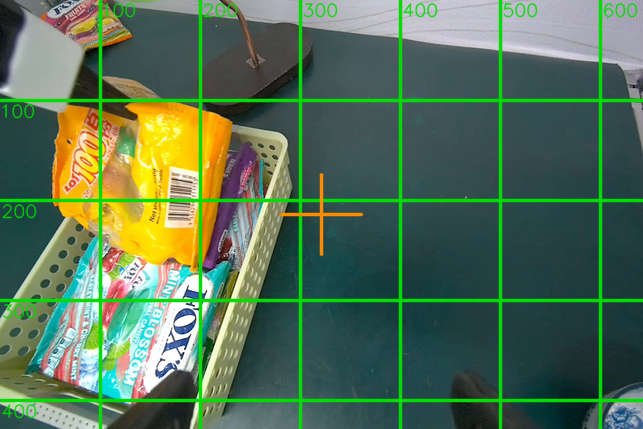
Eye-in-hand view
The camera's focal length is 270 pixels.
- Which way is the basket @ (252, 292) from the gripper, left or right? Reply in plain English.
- Measured against the claw, the basket @ (252, 292) lies left.
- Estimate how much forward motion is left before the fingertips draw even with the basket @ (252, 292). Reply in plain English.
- Measured along the approach axis, the fingertips are short of the basket @ (252, 292) by 17.7 cm.
